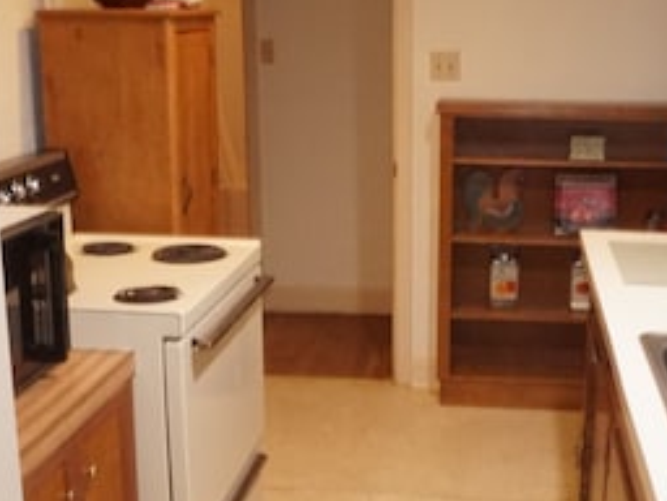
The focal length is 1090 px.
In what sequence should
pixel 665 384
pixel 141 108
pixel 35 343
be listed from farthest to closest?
pixel 141 108, pixel 35 343, pixel 665 384

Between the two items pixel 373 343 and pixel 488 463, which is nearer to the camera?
pixel 488 463

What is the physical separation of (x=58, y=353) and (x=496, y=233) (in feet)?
7.79

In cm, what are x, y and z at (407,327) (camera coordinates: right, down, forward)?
(30, 31, 436)

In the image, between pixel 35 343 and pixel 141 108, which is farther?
pixel 141 108

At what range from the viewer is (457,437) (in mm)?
3883

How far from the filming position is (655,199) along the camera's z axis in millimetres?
4190

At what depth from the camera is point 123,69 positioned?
124 inches

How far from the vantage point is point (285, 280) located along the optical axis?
5.52m

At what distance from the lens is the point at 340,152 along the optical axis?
17.5 ft

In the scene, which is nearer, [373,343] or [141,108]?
[141,108]

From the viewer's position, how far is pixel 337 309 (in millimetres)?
5513

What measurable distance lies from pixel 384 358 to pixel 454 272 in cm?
63

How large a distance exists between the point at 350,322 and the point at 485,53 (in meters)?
1.75

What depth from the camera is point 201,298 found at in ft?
7.89

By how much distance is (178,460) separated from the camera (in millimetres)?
2351

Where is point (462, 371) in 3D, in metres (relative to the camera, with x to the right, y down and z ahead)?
(0.51, 0.48, 4.27)

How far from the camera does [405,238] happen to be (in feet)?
14.0

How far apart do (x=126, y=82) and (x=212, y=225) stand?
577 mm

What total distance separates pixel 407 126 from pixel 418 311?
29.3 inches

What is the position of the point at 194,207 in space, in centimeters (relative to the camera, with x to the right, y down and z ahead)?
(-42, -13, 334)

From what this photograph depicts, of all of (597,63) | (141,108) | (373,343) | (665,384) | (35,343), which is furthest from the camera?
(373,343)

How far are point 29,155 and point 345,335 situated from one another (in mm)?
2279
